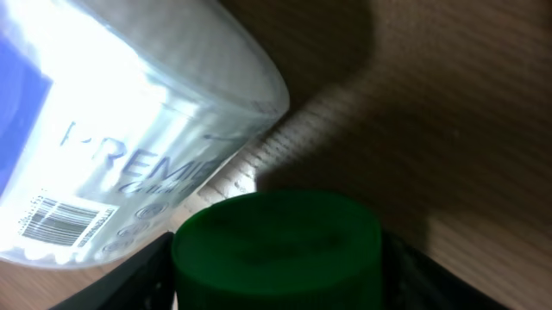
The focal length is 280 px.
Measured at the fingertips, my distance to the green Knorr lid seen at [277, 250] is 1.5cm.
